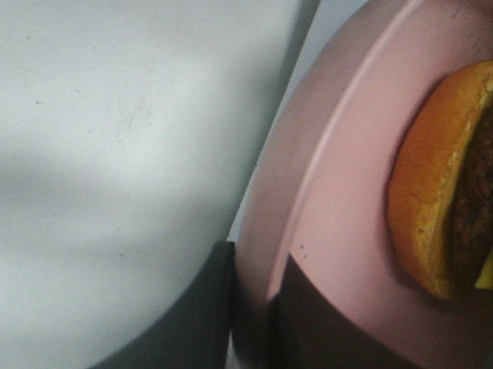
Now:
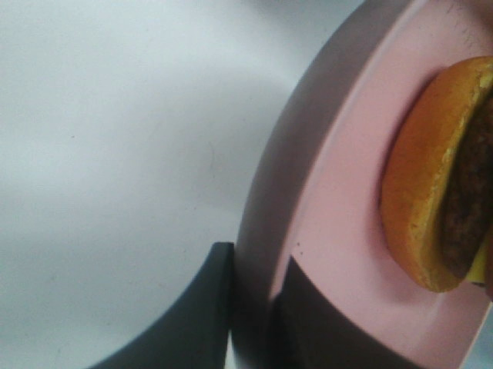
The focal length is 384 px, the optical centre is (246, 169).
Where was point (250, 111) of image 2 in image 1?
out of view
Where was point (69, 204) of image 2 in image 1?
out of view
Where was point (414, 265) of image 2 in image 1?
moved
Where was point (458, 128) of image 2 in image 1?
moved
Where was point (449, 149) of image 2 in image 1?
moved
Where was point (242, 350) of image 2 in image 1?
on the gripper
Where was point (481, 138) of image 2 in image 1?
moved
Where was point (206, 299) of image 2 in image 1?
on the gripper
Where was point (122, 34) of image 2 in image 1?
out of view
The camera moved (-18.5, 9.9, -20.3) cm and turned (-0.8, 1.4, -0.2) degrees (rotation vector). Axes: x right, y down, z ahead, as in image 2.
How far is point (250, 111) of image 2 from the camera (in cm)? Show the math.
In image 1: out of view, so can't triangulate
Depth by eye ≈ 29.1 cm
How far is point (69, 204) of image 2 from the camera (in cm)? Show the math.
In image 1: out of view, so can't triangulate
Depth by eye ≈ 22.7 cm
